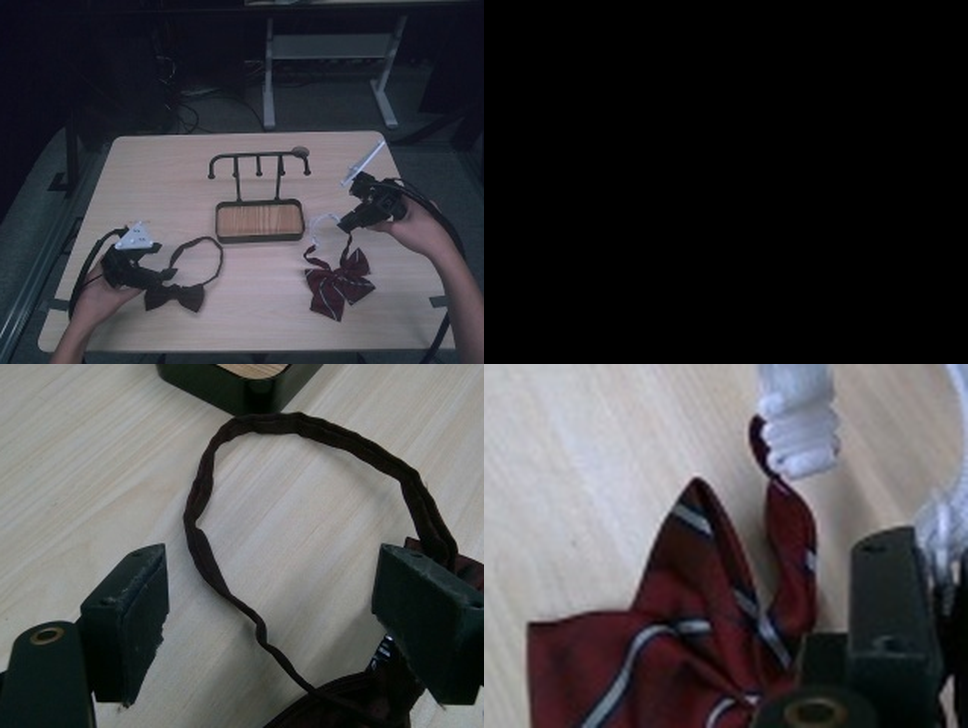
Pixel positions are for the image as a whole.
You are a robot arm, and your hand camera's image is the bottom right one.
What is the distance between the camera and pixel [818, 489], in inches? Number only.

9.2

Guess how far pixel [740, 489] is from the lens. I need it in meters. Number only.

0.242

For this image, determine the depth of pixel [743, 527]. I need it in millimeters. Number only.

240

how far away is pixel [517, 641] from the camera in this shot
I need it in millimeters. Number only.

259

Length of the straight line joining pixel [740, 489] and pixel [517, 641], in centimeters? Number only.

8.6

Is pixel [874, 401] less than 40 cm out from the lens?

yes

